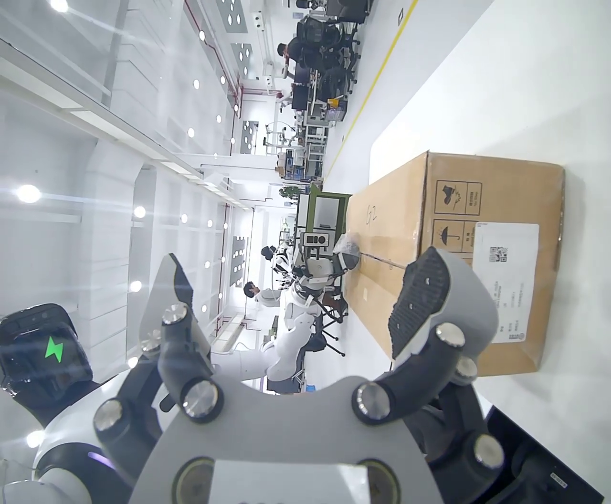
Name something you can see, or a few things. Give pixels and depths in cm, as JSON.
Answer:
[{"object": "printed label", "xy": [508, 281], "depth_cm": 23.6}]

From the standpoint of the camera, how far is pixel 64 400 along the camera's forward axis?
0.41 meters

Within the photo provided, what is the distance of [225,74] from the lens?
19.516ft

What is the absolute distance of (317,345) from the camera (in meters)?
3.23

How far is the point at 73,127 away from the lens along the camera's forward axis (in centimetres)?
341.2

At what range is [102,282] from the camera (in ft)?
13.59

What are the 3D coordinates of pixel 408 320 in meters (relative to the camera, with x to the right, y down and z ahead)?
(0.038, 0.027, 0.079)

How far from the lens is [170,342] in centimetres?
7.4

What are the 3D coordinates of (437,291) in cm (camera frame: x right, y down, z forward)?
(4.4, 1.5, 7.1)

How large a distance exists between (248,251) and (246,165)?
2.49 metres

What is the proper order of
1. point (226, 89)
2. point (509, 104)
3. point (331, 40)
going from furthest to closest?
1. point (226, 89)
2. point (331, 40)
3. point (509, 104)

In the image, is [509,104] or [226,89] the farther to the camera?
[226,89]

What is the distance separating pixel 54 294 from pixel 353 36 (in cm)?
645.0

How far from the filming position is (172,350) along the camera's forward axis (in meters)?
0.07

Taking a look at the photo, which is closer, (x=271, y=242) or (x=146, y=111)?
(x=146, y=111)

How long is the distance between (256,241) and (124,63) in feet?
15.72

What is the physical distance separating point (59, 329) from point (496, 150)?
917 mm

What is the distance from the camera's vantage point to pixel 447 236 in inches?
9.14
